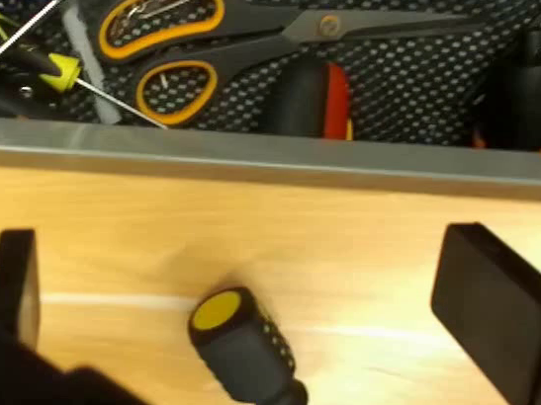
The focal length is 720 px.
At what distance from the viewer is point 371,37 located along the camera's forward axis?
0.393 m

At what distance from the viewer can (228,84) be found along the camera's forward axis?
1.273 ft

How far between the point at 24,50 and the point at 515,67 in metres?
0.250

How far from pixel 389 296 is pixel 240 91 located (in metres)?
0.141

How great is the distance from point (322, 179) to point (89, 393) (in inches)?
8.70

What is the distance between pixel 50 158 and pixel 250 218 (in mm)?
85

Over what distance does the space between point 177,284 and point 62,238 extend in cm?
5.1

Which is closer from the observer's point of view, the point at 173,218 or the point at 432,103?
the point at 173,218

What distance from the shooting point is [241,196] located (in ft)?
0.941

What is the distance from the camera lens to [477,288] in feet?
0.516

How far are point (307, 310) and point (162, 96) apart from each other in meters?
0.144

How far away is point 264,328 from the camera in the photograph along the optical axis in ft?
0.935

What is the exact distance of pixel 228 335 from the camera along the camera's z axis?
0.910 ft

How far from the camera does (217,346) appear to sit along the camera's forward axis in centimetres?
27.9

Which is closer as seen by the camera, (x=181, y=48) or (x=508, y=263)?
(x=508, y=263)

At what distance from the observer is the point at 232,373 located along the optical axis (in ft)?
0.937

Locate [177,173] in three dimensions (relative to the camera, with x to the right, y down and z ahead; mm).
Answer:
(-37, -12, 287)

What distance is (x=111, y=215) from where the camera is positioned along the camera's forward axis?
0.913ft

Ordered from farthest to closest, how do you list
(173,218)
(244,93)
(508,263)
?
(244,93)
(173,218)
(508,263)

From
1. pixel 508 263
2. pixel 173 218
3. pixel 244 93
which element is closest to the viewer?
pixel 508 263

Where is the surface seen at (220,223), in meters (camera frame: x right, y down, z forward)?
(-0.020, 0.008, 0.289)

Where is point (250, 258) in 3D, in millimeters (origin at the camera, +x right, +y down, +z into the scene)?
(-8, 23, 296)
